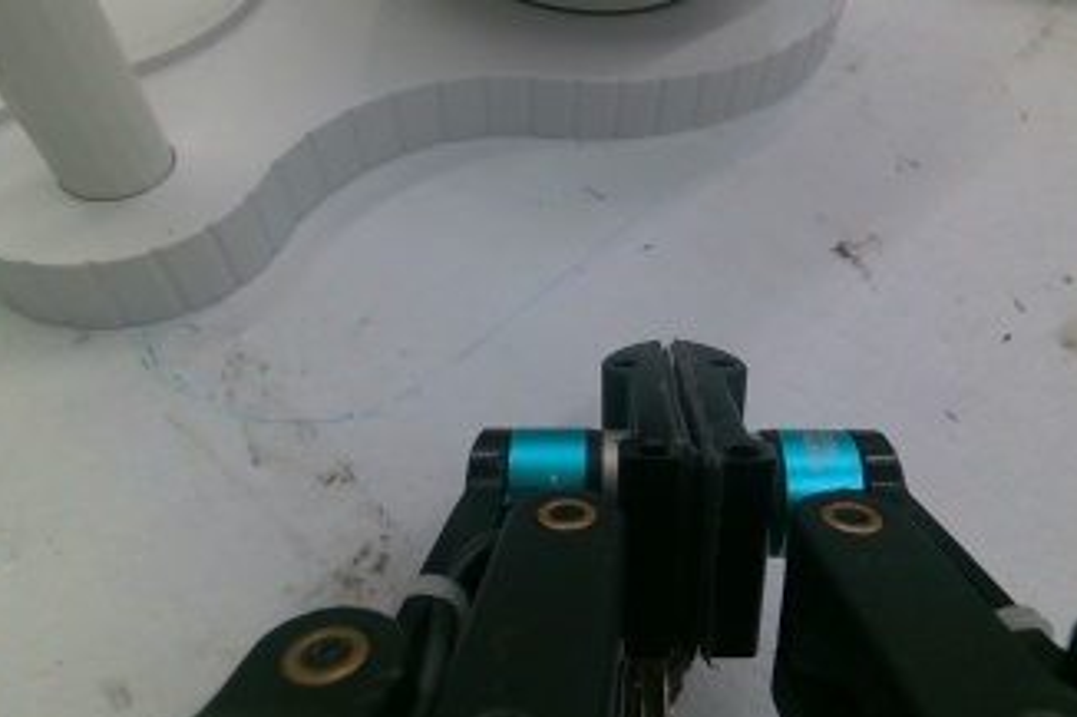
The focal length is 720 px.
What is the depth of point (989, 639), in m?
0.056
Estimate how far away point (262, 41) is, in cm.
16.2
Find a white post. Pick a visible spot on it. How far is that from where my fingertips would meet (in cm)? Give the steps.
Where the fingertips would meet: pixel (670, 437), depth ≈ 11.2 cm
White post: pixel (41, 41), depth ≈ 10.9 cm
Ahead = object depth − fingertip depth = 10.9 − 11.2 = -0.3 cm
Right of the fingertips ≈ -9.7 cm
Down from the fingertips ≈ -6.1 cm
Total distance = √(ahead² + right² + down²) = √((-0.3)² + (-9.7)² + (-6.1)²) = 11.5 cm
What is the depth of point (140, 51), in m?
0.154
